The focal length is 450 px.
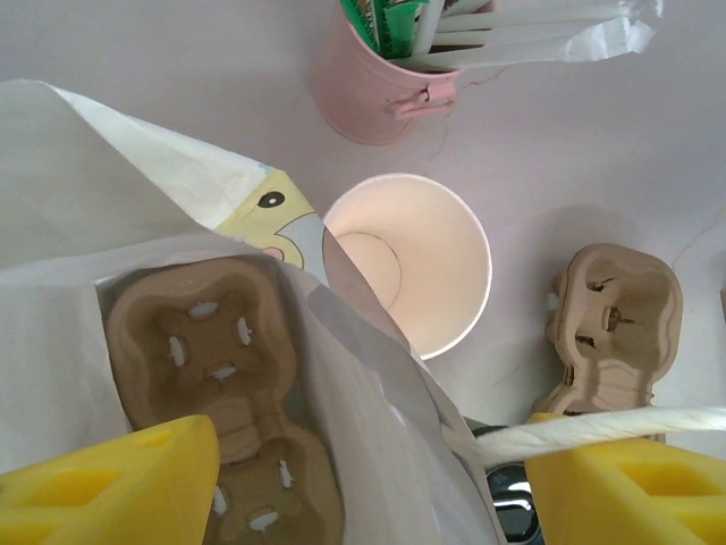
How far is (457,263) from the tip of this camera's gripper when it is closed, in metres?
0.161

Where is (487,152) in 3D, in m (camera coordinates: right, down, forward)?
(0.106, -0.102, 0.382)

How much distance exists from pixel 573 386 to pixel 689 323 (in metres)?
0.186

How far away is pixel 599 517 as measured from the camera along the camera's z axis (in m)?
0.066

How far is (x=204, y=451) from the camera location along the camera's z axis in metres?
0.088

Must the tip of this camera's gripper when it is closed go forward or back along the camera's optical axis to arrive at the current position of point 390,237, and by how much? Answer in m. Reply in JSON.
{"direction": "forward", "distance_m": 0.210}

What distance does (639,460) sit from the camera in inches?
2.77

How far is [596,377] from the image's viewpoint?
0.333 m

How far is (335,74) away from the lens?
290mm

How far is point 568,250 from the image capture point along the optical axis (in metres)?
0.396

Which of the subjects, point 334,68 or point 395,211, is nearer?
point 395,211

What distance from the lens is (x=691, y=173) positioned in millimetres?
434

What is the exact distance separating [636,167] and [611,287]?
126mm

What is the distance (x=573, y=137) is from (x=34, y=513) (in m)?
0.444

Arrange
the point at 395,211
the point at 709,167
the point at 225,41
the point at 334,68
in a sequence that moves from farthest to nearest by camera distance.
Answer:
the point at 709,167, the point at 225,41, the point at 334,68, the point at 395,211

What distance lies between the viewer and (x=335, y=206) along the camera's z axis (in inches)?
7.91

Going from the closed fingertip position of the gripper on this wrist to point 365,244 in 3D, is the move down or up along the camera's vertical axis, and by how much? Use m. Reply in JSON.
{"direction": "up", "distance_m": 0.054}

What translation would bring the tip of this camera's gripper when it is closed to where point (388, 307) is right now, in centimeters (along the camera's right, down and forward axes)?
(1.6, -1.0, 22.4)

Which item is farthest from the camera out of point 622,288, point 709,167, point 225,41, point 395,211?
point 709,167

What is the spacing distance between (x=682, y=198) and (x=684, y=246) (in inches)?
1.88

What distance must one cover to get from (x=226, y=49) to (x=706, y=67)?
0.464 m

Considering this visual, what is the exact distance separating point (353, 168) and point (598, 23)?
20.2cm

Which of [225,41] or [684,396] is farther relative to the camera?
[684,396]

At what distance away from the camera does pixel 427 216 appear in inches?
9.58

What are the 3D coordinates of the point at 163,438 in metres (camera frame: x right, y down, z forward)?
(-0.037, 0.031, 0.081)

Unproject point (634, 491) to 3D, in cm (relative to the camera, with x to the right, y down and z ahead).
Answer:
(3.8, 3.1, 6.2)

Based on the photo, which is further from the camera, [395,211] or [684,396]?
[684,396]
